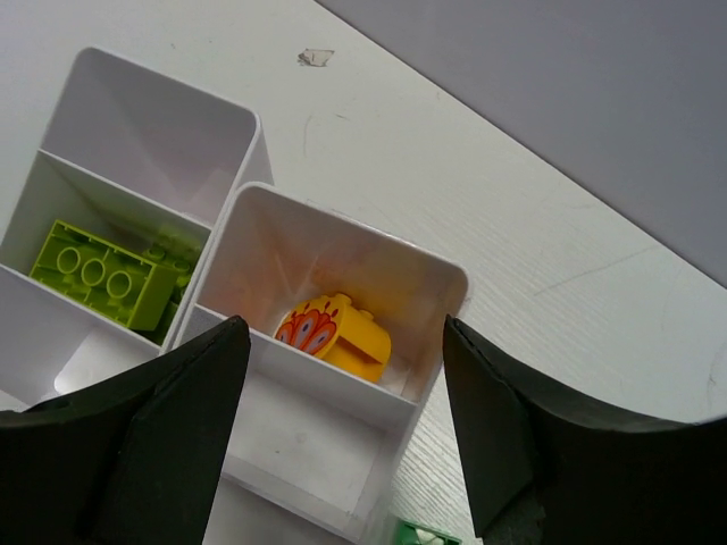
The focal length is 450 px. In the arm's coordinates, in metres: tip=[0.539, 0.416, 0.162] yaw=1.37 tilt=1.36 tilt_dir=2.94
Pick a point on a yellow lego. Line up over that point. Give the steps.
Yellow lego: at (334, 332)
Where the gripper would land: (345, 372)
Error right in the image ≈ -0.006 m
Error up in the image ≈ 0.017 m
Image right, in the arm's axes = (cos(yaw), sin(yaw)) = (cos(1.37), sin(1.37)) = (0.199, 0.980)
Image up, in the arm's axes = (-sin(yaw), cos(yaw)) = (-0.980, 0.199)
Move = error right · image right + error up · image up = -0.006 · (0.199, 0.980) + 0.017 · (-0.980, 0.199) = (-0.018, -0.002) m
New position = tip + move = (0.539, 0.416) + (-0.018, -0.002) = (0.521, 0.414) m
Length of the move = √((-0.018)² + (-0.002)²) = 0.018 m
Lined up before the move (within 0.02 m)? 0.018 < 0.02, so yes
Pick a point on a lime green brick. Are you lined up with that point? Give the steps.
Lime green brick: at (117, 283)
Where the gripper would land: (345, 372)
Error right in the image ≈ -0.108 m
Error up in the image ≈ 0.038 m
Image right, in the arm's axes = (cos(yaw), sin(yaw)) = (cos(1.37), sin(1.37)) = (0.199, 0.980)
Image up, in the arm's axes = (-sin(yaw), cos(yaw)) = (-0.980, 0.199)
Move = error right · image right + error up · image up = -0.108 · (0.199, 0.980) + 0.038 · (-0.980, 0.199) = (-0.059, -0.098) m
New position = tip + move = (0.539, 0.416) + (-0.059, -0.098) = (0.480, 0.318) m
Length of the move = √((-0.059)² + (-0.098)²) = 0.114 m
Lined up (within 0.02 m)? 0.114 ≥ 0.02, so no
